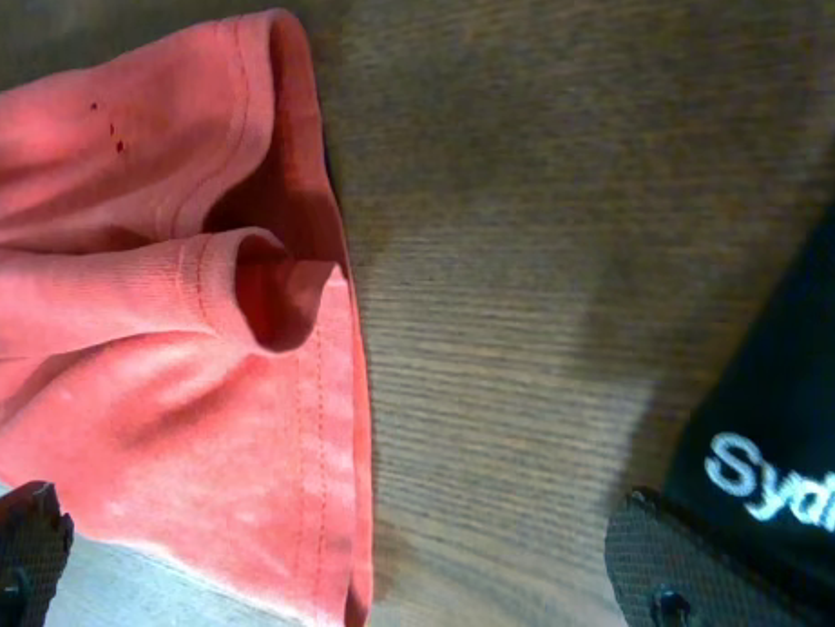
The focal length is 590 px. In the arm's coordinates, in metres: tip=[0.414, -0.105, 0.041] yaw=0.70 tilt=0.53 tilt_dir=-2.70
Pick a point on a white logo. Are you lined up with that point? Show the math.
White logo: at (823, 506)
Where the gripper would land: (443, 395)
Gap right in the picture ≈ 0.069 m
Gap up in the picture ≈ 0.001 m
Picture right, in the arm's axes = (cos(yaw), sin(yaw)) = (cos(0.70), sin(0.70)) = (0.765, 0.644)
Picture up, in the arm's axes = (-sin(yaw), cos(yaw)) = (-0.644, 0.765)
Move = gap right × picture right + gap up × picture up = 0.069 × (0.765, 0.644) + 0.001 × (-0.644, 0.765) = (0.052, 0.045) m
New position = tip + move = (0.414, -0.105) + (0.052, 0.045) = (0.466, -0.060) m
Distance to move = √(0.052² + 0.045²) = 0.069 m
Lined up (within 0.02 m)? 0.069 ≥ 0.02, so no
